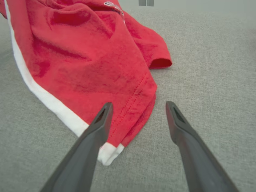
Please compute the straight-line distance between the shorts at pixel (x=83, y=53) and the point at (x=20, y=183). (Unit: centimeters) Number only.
13.9
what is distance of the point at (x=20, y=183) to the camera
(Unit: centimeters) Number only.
12.0
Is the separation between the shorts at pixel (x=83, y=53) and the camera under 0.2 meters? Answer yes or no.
Yes
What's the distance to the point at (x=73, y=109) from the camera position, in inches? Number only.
5.5
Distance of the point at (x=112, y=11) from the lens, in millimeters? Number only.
157
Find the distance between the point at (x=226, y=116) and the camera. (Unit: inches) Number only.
5.0
